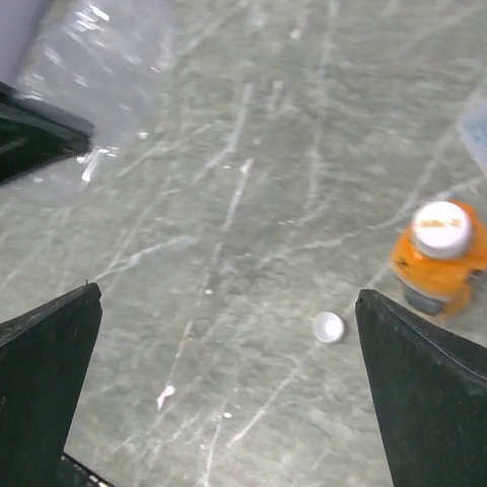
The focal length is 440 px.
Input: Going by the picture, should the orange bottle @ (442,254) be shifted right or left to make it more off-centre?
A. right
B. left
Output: A.
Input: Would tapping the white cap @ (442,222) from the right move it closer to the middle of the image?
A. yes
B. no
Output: A.
